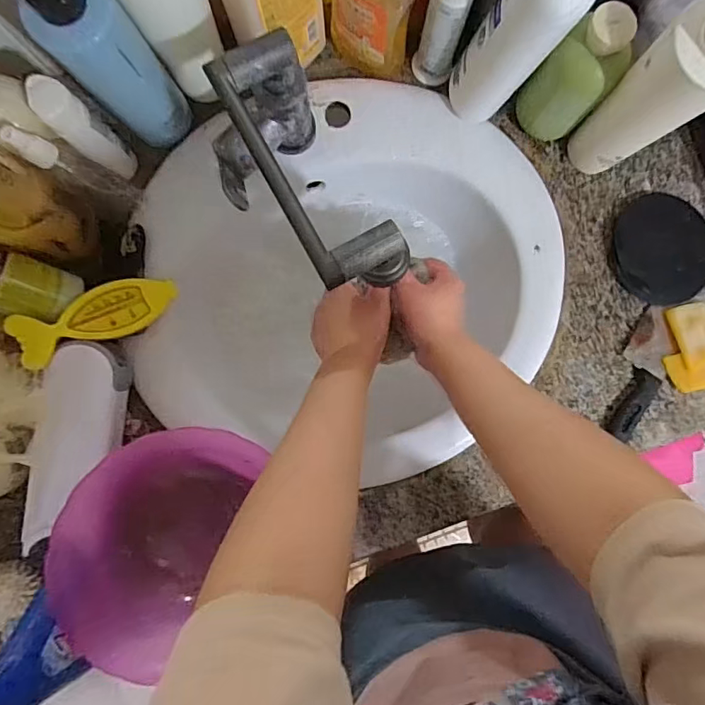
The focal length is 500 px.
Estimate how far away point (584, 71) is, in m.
0.48
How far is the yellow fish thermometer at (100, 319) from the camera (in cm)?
48.8
